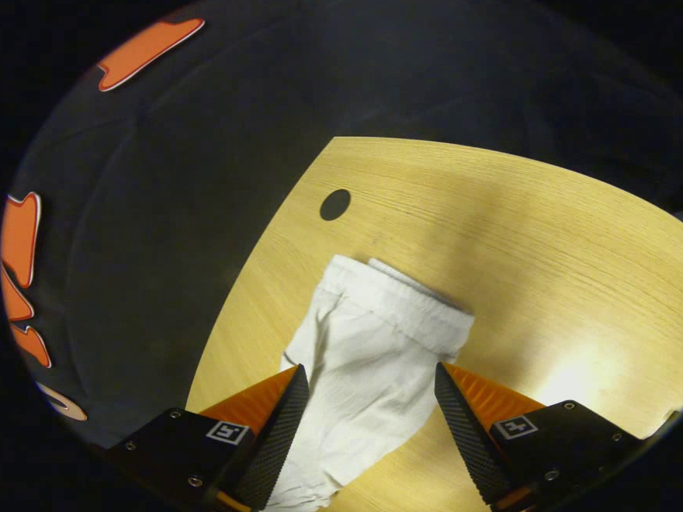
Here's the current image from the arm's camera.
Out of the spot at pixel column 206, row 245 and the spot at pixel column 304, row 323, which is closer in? The spot at pixel column 304, row 323.
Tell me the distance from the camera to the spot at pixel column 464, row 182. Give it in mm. About 242 millimetres.
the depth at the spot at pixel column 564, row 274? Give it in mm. About 143 millimetres.
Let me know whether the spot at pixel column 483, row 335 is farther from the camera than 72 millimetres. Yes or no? Yes.
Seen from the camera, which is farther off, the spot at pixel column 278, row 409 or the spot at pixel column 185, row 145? The spot at pixel column 185, row 145.
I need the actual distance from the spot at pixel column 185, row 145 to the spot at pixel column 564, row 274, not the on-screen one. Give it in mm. About 502 millimetres.
